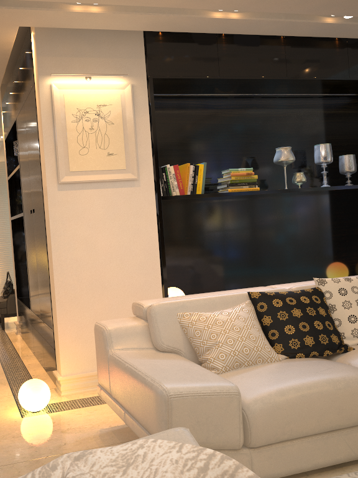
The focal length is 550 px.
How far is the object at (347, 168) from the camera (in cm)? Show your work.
Endpoints: (346, 154), (348, 185)
Actual size ≈ 29.4 cm
Size in the image = sqrt((348 - 346)^2 + (185 - 154)^2) = 31 px
Distance from the camera = focal length * actual size / size in the image = 550 * 29.4 / 31 = 521.6 cm
